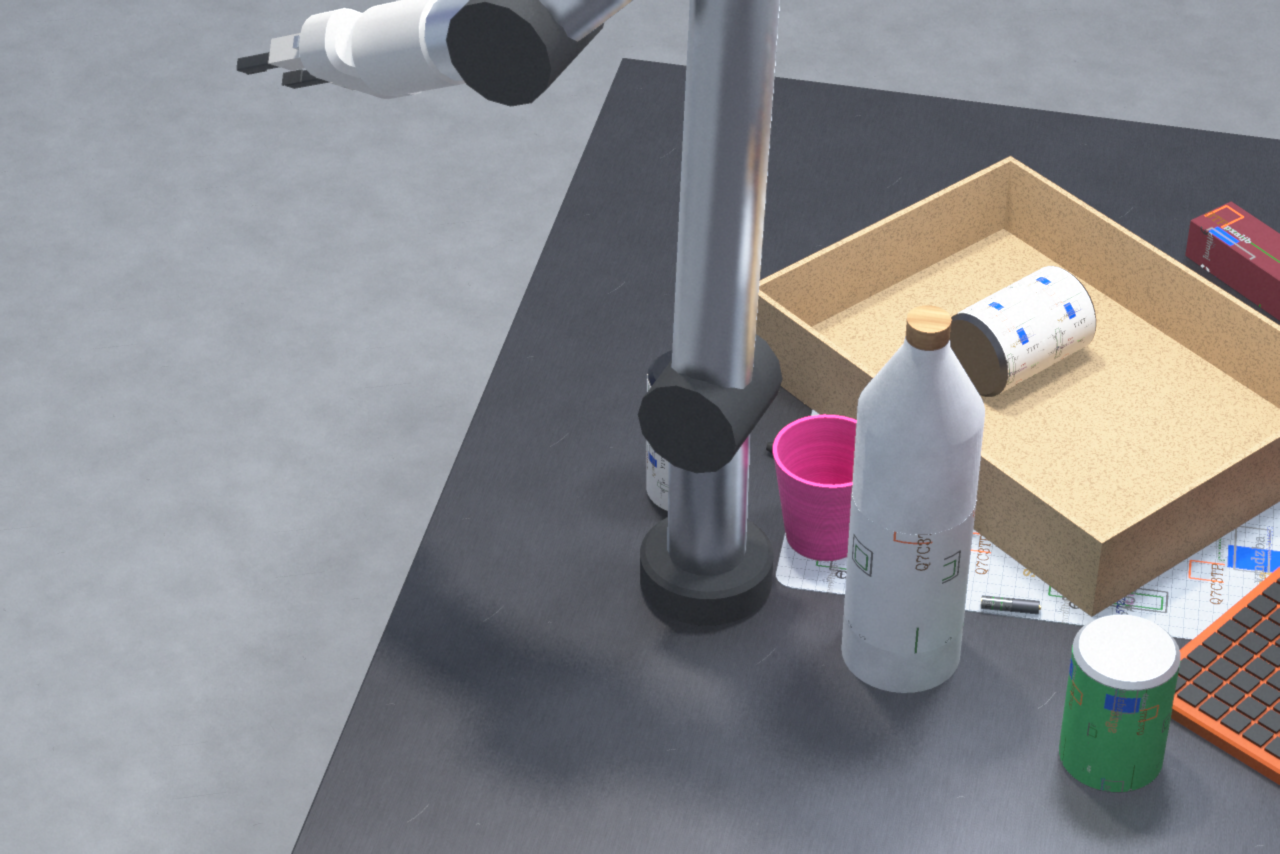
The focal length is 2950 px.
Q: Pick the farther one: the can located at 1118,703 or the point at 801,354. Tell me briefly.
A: It's the point at 801,354.
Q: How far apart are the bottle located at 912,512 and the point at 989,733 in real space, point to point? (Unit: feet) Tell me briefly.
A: Straight line: 0.6 feet.
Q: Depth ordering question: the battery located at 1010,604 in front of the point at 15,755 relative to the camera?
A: yep
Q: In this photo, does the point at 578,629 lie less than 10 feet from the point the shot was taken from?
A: yep
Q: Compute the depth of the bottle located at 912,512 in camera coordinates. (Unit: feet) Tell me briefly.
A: Roughly 6.7 feet.
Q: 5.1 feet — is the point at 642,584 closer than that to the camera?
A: nope
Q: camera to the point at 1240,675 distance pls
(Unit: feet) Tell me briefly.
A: 7.0 feet or so.
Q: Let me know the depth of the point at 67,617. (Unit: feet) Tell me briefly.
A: It's roughly 11.1 feet from the lens.
